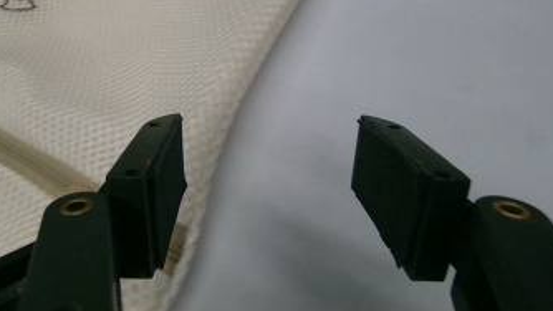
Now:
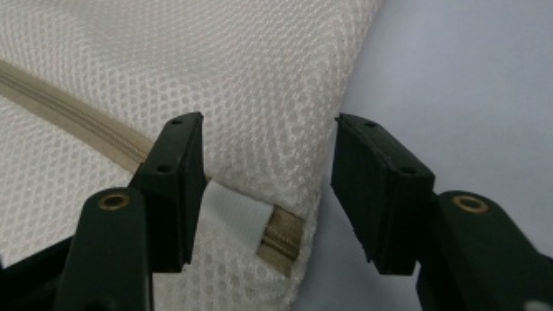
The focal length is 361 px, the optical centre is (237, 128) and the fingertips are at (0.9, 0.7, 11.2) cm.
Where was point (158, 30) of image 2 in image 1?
[91, 79]
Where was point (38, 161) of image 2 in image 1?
out of view
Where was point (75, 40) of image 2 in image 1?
[18, 88]
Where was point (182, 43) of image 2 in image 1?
[109, 89]
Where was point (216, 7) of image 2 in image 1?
[138, 59]
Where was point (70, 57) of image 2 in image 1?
[12, 102]
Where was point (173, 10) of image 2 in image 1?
[105, 63]
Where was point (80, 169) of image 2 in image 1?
[11, 196]
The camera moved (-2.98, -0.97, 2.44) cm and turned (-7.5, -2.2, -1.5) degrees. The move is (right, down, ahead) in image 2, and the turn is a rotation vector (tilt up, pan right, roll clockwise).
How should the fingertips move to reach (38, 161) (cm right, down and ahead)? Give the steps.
Match in image 1: out of view, so can't triangulate
Depth ≈ 13.7 cm
Right of the camera = (x − centre x) × depth / focal length = (38 − 237) × 13.7 / 361 = -7.6 cm
Down from the camera = (y − centre y) × depth / focal length = (161 − 128) × 13.7 / 361 = 1.3 cm
From the fingertips = (right, down, depth) − fingertips = (-7.6, 1.3, 13.7) − (0.9, 0.7, 11.2) = (-8.5, 0.6, 2.5) cm
Between the fingers? no
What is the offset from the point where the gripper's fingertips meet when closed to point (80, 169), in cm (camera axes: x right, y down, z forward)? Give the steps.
Match in image 1: (11, 196)
Lens distortion: small
With the camera's turn undone = (11, 196) rotated by (7.5, 2.2, 1.5) degrees = (32, 141)
Parallax in x = 32 − 80 = -48 px
Pixels from centre = 32 − 237 = -205 px
Depth = (focal length × move right − pixels from centre × move ahead) / parallax = (361 × (-2.98) − (-205) × 2.44) / (-48) = (-1075.78 − (-500.2)) / (-48) = -575.58 / (-48) = 12.0 cm
Right of the camera = (x − centre x) × depth / focal length = (80 − 237) × 12.0 / 361 = -5.2 cm
Down from the camera = (y − centre y) × depth / focal length = (169 − 128) × 12.0 / 361 = 1.4 cm
From the fingertips = (right, down, depth) − fingertips = (-5.2, 1.4, 12.0) − (0.9, 0.7, 11.2) = (-6.1, 0.7, 0.8) cm
Between the fingers? no
